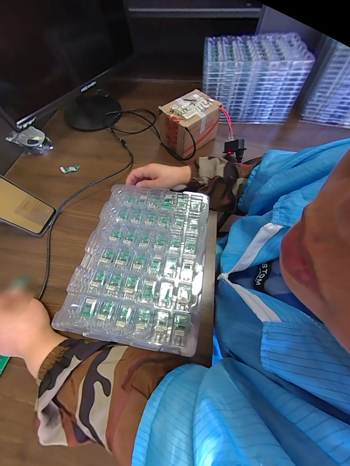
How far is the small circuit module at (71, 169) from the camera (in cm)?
45.4
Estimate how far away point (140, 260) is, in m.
0.28
